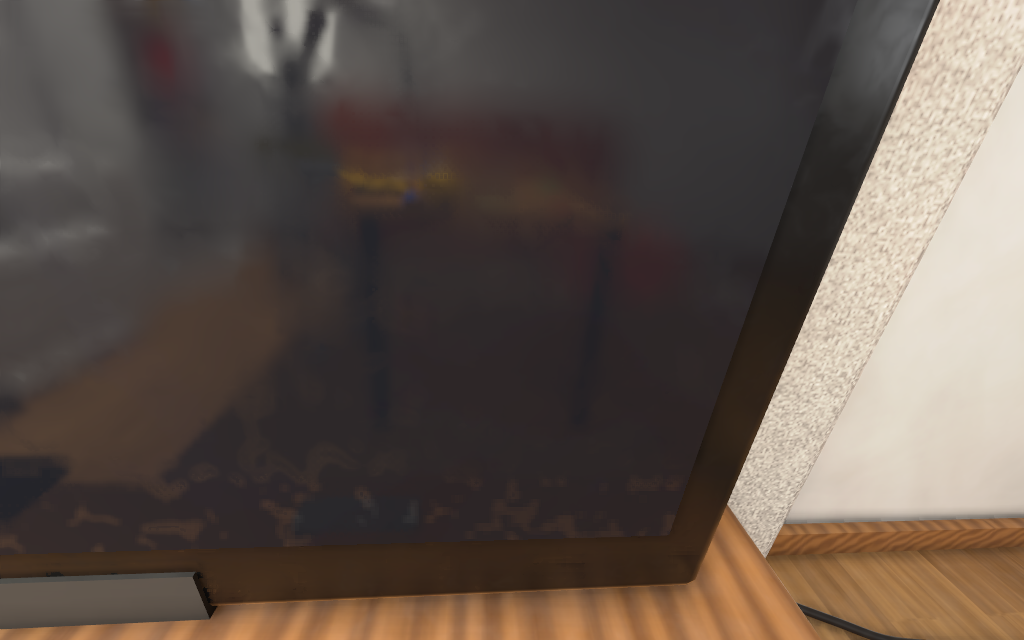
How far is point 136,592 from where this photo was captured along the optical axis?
1.248ft

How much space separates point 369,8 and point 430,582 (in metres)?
0.50

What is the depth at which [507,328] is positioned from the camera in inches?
11.63

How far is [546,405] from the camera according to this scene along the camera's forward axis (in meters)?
0.33

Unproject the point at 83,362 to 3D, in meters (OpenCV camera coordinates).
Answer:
(-0.307, 0.030, 0.278)

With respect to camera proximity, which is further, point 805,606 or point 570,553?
point 805,606

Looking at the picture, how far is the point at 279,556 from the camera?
0.38m

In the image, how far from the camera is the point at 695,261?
0.938ft

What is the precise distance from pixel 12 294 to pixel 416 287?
261mm

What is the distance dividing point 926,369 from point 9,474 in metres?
1.42

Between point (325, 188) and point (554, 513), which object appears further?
point (554, 513)

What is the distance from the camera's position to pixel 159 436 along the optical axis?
30.9cm

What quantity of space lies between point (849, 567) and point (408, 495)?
125.7 centimetres

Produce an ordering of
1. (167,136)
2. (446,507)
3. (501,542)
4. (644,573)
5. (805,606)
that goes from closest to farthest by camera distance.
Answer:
(167,136)
(446,507)
(501,542)
(644,573)
(805,606)

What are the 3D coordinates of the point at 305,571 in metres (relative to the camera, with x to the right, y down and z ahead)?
(-0.211, 0.257, 0.396)

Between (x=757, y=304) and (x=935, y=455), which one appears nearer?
(x=757, y=304)

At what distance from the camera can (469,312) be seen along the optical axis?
0.942 ft

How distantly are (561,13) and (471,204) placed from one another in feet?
0.38

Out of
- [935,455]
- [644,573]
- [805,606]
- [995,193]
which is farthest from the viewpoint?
[935,455]

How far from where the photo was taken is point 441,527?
1.244 ft

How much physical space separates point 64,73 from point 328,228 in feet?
0.49

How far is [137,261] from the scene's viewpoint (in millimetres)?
252

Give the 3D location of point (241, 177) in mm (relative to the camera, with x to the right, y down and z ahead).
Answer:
(-166, -87, 237)
